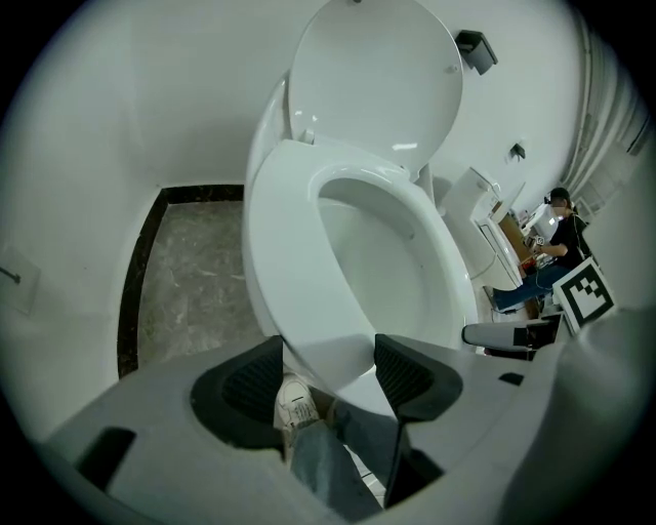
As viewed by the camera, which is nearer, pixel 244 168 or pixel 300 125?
pixel 300 125

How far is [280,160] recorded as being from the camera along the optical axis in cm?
18.0

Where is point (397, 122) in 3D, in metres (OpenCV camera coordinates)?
(0.148, -0.295, 0.249)

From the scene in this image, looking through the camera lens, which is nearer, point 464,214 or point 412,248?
point 412,248

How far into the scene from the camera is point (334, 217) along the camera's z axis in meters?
0.359

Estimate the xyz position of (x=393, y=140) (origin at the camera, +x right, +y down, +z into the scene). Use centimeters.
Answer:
(14.5, -26.5, 27.8)

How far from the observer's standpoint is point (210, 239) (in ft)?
1.691

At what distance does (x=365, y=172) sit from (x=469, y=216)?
2.793 ft

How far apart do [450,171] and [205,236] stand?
146.2 centimetres

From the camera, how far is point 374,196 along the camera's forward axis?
0.994 ft

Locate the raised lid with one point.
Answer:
(374,82)

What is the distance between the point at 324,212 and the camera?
33.8 cm

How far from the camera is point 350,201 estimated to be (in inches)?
13.08

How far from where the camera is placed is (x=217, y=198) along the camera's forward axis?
1.975 feet

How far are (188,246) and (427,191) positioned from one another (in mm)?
797

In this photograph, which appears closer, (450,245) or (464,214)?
(450,245)

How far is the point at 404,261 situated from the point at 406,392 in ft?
1.045

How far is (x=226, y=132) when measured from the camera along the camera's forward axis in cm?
40.0
